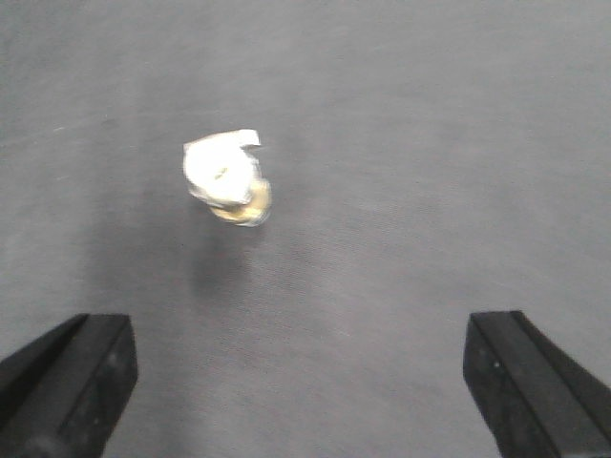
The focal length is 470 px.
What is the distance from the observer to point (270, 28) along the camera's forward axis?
0.422 meters

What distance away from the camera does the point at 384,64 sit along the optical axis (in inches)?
16.01

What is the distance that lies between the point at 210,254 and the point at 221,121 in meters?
0.114

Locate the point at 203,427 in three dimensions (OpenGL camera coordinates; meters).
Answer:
(-0.064, -0.155, -0.335)

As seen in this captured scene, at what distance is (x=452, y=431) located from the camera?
324 millimetres

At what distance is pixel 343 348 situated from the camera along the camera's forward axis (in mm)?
343

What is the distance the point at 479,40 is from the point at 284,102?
6.99 inches

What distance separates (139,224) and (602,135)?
38.0 centimetres

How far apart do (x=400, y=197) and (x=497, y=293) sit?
0.328ft

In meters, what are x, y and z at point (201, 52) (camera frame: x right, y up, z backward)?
(-0.083, 0.140, -0.419)

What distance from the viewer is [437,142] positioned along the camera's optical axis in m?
0.384

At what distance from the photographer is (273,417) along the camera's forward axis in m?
0.334

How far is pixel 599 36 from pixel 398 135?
7.81 inches

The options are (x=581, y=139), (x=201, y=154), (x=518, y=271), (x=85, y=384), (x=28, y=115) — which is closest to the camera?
(x=85, y=384)

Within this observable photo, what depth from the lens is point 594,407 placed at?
79 millimetres

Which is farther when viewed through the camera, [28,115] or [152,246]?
[28,115]

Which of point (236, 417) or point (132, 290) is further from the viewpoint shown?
point (132, 290)

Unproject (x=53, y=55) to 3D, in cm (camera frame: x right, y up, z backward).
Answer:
(-21.7, 13.9, -42.7)

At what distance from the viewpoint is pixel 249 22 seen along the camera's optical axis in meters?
0.425

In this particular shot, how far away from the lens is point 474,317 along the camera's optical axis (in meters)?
0.108

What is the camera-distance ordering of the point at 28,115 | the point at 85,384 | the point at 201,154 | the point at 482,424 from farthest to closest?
the point at 28,115
the point at 482,424
the point at 201,154
the point at 85,384

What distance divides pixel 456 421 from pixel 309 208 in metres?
0.183
